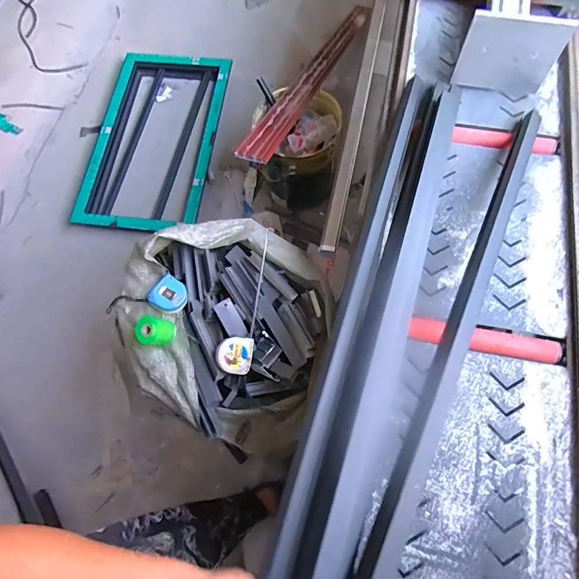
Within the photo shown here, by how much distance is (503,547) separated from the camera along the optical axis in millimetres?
585

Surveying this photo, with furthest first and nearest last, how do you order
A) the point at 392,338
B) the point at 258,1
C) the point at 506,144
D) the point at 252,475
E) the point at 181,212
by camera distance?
the point at 258,1 > the point at 181,212 > the point at 252,475 > the point at 506,144 > the point at 392,338

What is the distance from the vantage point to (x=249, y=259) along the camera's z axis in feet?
2.771

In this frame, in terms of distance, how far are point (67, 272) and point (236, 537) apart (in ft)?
3.989

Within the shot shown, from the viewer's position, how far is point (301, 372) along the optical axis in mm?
796

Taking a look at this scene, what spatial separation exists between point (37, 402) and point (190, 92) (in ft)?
4.721

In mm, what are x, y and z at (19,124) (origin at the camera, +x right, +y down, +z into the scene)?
(-1201, -730, 1865)

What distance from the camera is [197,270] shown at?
0.852m

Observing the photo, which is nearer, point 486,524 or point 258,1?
point 486,524

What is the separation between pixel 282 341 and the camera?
792 millimetres

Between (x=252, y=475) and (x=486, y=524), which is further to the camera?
(x=252, y=475)

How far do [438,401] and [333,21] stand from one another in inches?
84.52

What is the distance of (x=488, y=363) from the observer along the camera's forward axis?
692mm

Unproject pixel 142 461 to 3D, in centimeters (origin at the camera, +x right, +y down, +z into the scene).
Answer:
(-47.5, 55.7, 129.7)

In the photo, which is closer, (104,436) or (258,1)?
(104,436)

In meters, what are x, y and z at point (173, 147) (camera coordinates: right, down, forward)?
(-0.516, -0.628, 1.845)

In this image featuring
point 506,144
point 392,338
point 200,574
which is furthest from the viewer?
point 506,144

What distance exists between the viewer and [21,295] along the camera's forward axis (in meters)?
1.597

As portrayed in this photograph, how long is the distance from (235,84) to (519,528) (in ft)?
7.238

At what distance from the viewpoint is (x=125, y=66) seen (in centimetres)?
186.7

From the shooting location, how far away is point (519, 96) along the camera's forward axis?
913 millimetres

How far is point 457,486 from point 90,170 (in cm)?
168.0

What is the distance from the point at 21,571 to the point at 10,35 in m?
2.481
